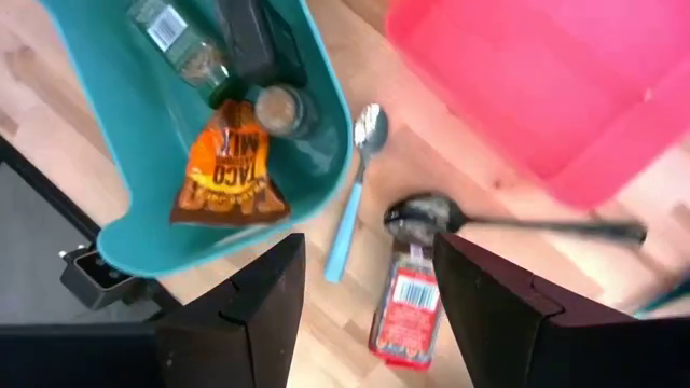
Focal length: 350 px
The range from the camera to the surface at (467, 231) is 12 inches.
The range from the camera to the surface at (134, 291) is 14 inches.
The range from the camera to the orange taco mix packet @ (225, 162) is 10 inches.
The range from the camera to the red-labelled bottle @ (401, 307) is 10 inches.
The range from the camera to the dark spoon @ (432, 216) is 12 inches.
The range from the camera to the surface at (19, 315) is 15 inches.
